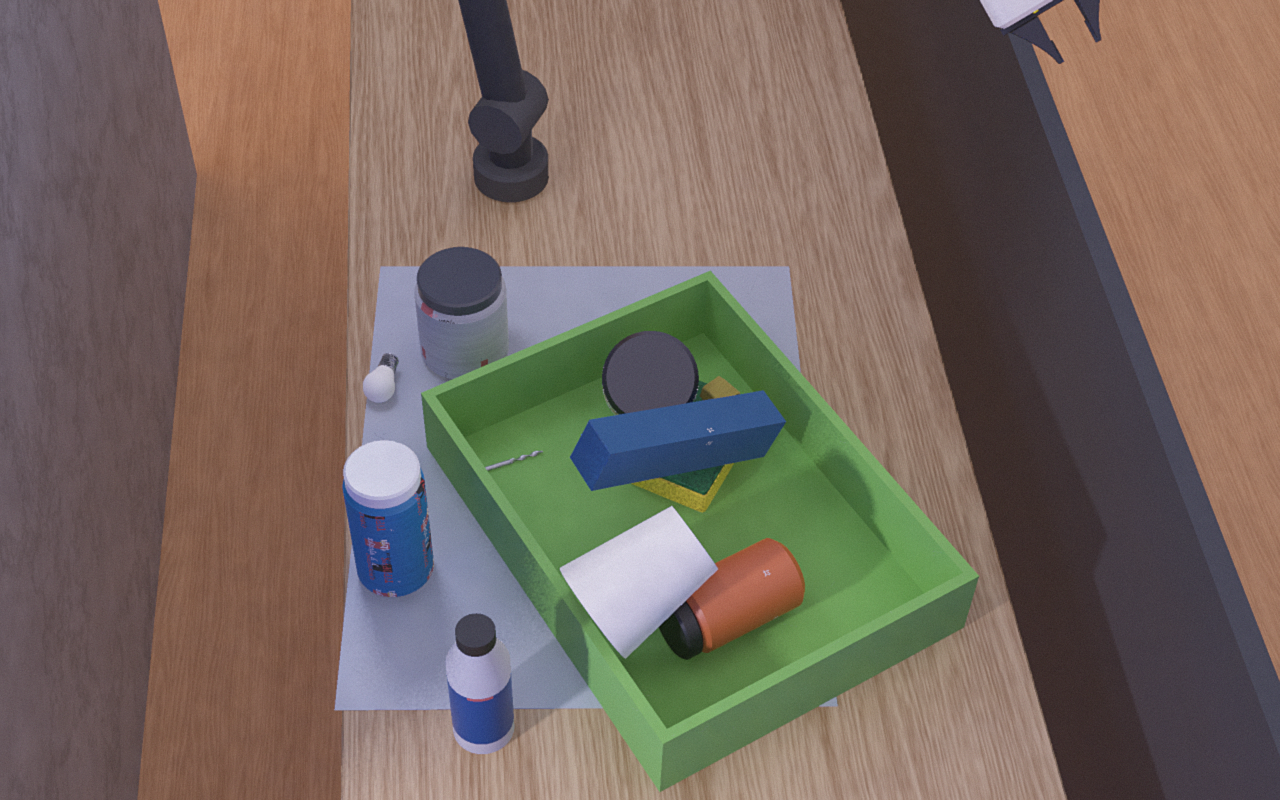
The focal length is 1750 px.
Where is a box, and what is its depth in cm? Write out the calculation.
Location: (676, 439)
Edges: (671, 406), (684, 472)
Span in the image = sqrt((684 - 671)**2 + (472 - 406)**2) = 67 px
Actual span ~ 5.8 cm
Distance = focal length * actual span / span in the image = 1750 * 5.8 / 67 = 151.5 cm
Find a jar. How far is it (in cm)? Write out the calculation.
Location: (736, 599)
Edges: (662, 633), (797, 564)
Span in the image = sqrt((797 - 662)**2 + (633 - 564)**2) = 152 px
Actual span ~ 12.4 cm
Distance = focal length * actual span / span in the image = 1750 * 12.4 / 152 = 142.8 cm
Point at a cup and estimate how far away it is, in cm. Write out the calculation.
Location: (639, 578)
Edges: (590, 615), (695, 537)
Span in the image = sqrt((695 - 590)**2 + (615 - 537)**2) = 131 px
Actual span ~ 10.1 cm
Distance = focal length * actual span / span in the image = 1750 * 10.1 / 131 = 134.9 cm
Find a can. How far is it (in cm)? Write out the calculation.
Location: (649, 373)
Edges: (602, 377), (695, 362)
Span in the image = sqrt((695 - 602)**2 + (377 - 362)**2) = 94 px
Actual span ~ 8.2 cm
Distance = focal length * actual span / span in the image = 1750 * 8.2 / 94 = 152.7 cm
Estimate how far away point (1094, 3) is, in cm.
142.0
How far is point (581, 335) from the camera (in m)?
1.579
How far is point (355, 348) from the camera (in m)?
1.660
